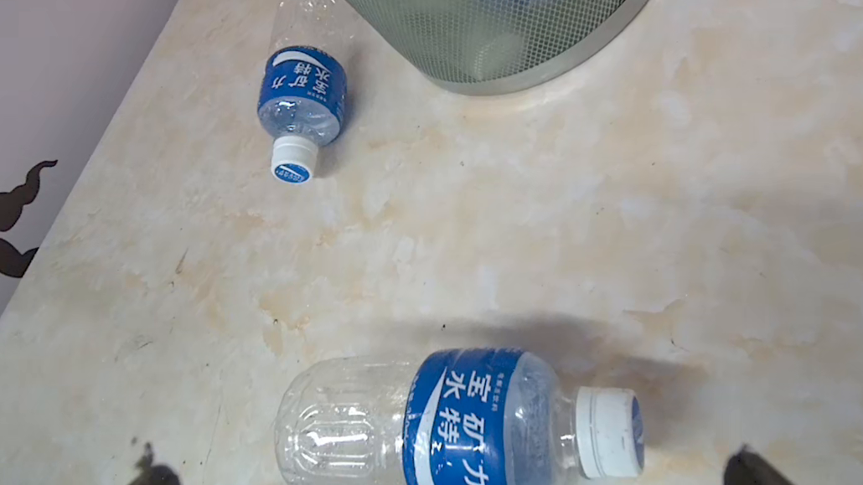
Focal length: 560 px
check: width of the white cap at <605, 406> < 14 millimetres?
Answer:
No
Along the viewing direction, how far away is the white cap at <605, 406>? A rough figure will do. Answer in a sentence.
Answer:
The range from the camera to the white cap at <605, 406> is 217 millimetres.
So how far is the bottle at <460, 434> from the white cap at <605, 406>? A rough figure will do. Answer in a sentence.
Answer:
Taking depth into account, the bottle at <460, 434> and the white cap at <605, 406> are 57 millimetres apart.
